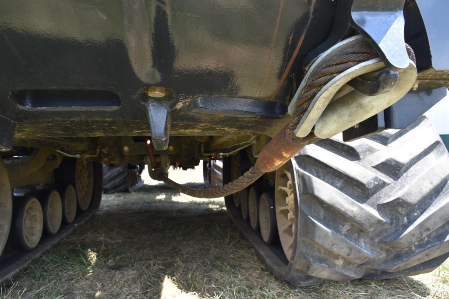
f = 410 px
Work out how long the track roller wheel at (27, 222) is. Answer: 0.37 metres.
